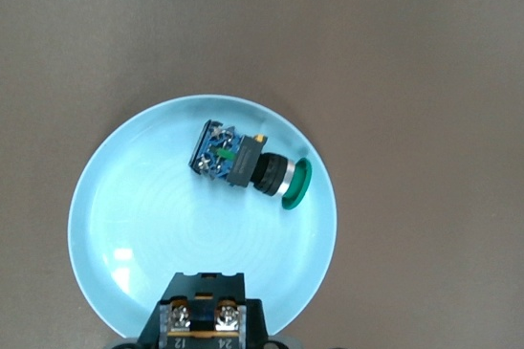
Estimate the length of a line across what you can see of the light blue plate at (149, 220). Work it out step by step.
Physical size ≈ 18.1 cm
Opposite edges: (69, 217), (335, 212)
Size in the image = √((335 − 69)² + (217 − 212)²) = 266 px
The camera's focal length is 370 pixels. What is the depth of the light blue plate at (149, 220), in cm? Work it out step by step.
Depth = focal length × physical size ÷ size in the image = 370 × 18.1 ÷ 266 = 25.2 cm
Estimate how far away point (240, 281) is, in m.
0.144
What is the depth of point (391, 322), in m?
0.314
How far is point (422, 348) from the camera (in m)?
0.324
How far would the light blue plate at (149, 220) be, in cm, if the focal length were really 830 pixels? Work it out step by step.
Depth = focal length × physical size ÷ size in the image = 830 × 18.1 ÷ 266 = 56.5 cm
